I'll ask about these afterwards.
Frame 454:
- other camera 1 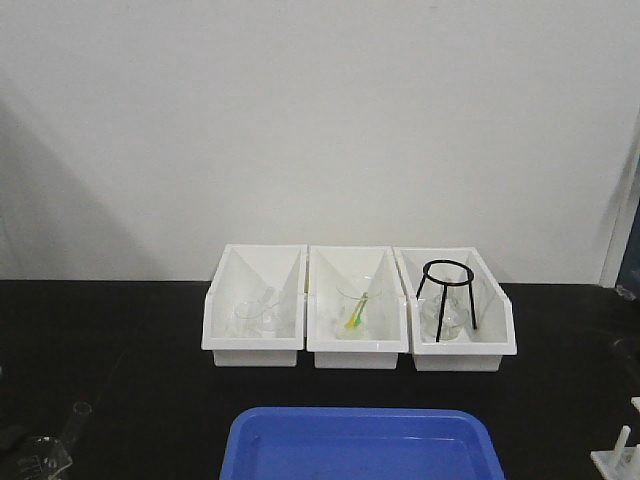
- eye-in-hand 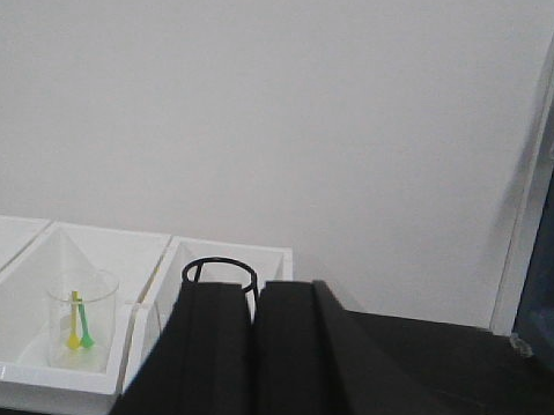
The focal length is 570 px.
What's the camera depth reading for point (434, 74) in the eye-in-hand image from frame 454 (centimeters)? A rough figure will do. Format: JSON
{"result_cm": 71}
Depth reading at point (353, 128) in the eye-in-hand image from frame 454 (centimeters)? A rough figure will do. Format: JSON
{"result_cm": 73}
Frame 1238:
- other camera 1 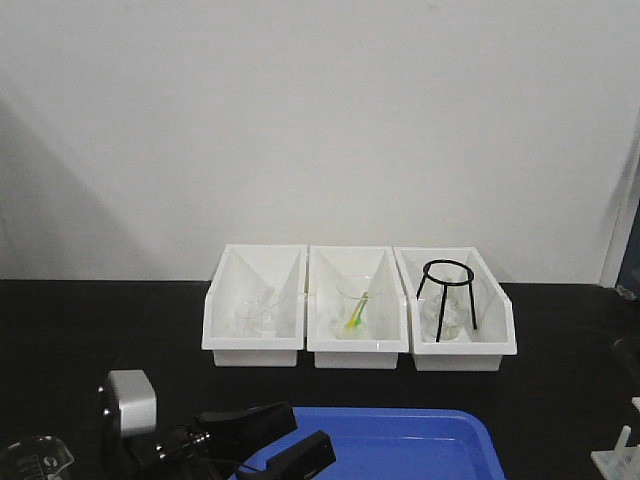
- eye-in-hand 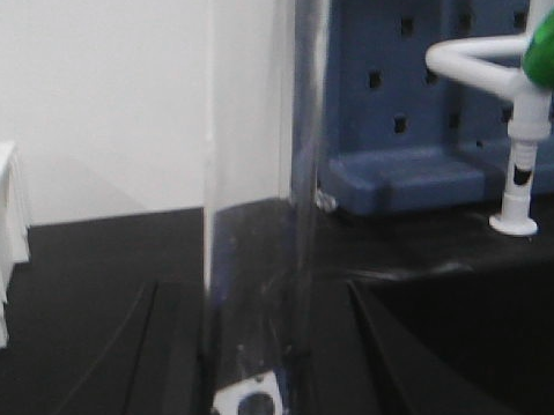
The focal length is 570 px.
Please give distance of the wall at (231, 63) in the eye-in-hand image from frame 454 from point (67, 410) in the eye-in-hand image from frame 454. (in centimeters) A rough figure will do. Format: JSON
{"result_cm": 43}
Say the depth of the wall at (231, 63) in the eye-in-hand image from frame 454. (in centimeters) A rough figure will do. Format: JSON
{"result_cm": 71}
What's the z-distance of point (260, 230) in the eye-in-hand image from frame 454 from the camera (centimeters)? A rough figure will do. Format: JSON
{"result_cm": 79}
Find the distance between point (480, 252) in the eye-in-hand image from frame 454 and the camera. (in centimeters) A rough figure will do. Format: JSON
{"result_cm": 79}
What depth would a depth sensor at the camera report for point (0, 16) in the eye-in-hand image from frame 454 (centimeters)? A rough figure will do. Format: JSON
{"result_cm": 70}
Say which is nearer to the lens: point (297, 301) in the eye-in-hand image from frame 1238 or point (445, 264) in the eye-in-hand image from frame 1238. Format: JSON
{"result": "point (297, 301) in the eye-in-hand image from frame 1238"}
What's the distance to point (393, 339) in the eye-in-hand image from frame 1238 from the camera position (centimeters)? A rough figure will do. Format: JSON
{"result_cm": 9}
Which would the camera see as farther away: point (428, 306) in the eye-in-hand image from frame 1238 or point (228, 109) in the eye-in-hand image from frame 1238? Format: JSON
{"result": "point (428, 306) in the eye-in-hand image from frame 1238"}
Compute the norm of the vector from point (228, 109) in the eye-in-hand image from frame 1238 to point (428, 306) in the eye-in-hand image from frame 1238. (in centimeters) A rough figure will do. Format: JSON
{"result_cm": 46}
